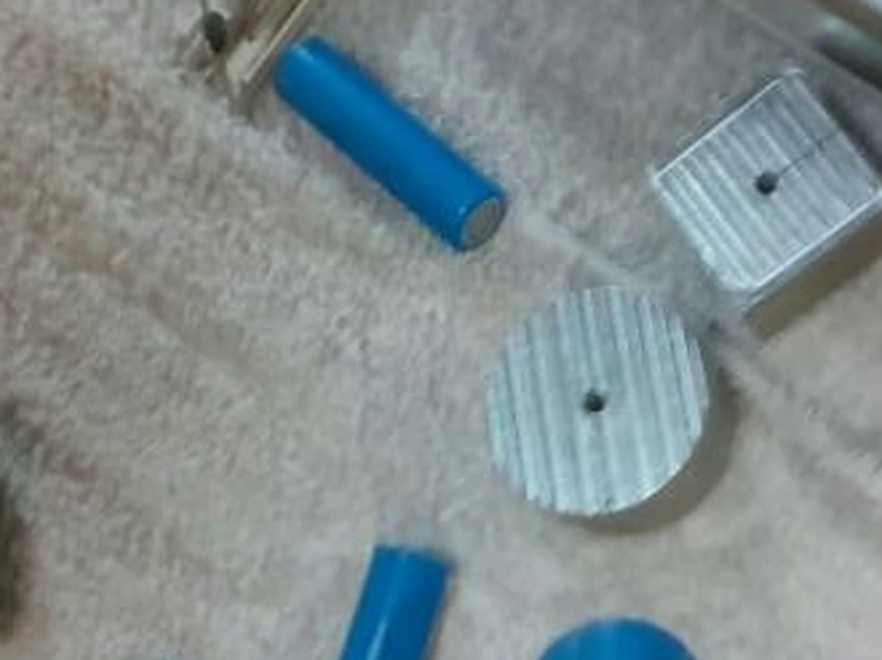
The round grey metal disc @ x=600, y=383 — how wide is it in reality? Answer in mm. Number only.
48

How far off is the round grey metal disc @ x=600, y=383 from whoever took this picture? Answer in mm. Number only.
344

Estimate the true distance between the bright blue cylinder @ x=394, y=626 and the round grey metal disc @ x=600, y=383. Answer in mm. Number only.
73

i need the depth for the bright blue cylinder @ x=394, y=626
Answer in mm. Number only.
365

